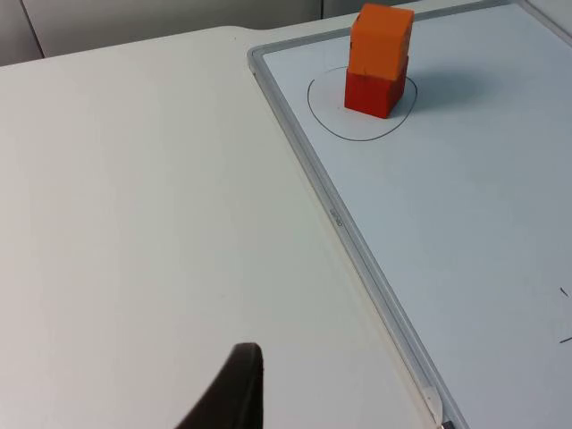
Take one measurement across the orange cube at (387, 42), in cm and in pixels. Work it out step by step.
Real span ~ 5.6 cm
Endpoints: (350, 36), (408, 46)
Apparent span = sqrt((408 - 350)**2 + (46 - 36)**2) = 59 px
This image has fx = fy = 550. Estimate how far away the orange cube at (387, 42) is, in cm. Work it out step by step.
Distance from the camera = focal length * real span / apparent span = 550 * 5.6 / 59 = 52.2 cm
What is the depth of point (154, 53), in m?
0.704
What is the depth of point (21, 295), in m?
0.465
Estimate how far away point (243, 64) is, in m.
0.681
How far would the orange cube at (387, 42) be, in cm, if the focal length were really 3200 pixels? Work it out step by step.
Distance from the camera = focal length * real span / apparent span = 3200 * 5.6 / 59 = 303.7 cm
